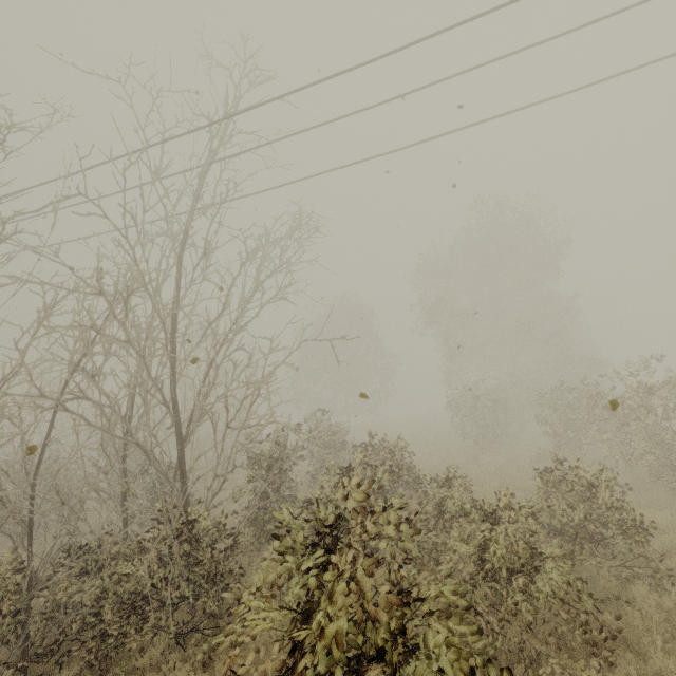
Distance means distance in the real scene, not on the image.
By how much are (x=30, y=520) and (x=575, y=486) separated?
1039 cm

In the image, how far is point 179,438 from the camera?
746 centimetres

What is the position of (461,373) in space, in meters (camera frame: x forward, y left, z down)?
(27.64, -10.06, 2.89)

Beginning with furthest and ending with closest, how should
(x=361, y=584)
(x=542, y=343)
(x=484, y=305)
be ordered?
(x=484, y=305) → (x=542, y=343) → (x=361, y=584)

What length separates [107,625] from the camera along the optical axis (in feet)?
18.4

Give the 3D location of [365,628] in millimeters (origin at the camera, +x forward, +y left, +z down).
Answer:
(3062, -254, 2637)

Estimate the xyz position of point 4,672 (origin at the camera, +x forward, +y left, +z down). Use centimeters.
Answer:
(558, 550, 552)

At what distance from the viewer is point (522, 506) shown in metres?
5.79

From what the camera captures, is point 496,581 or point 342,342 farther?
point 342,342

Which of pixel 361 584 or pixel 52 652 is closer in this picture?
pixel 361 584

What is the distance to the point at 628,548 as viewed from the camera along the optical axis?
628 centimetres

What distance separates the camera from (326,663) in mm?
2658

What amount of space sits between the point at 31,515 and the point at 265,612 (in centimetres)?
541

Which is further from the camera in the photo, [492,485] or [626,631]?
[492,485]

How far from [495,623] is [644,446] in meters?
9.30

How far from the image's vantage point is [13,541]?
592 cm

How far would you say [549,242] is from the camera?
2419 cm

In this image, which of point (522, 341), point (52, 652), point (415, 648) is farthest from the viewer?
point (522, 341)

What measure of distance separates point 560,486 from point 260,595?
6.77m
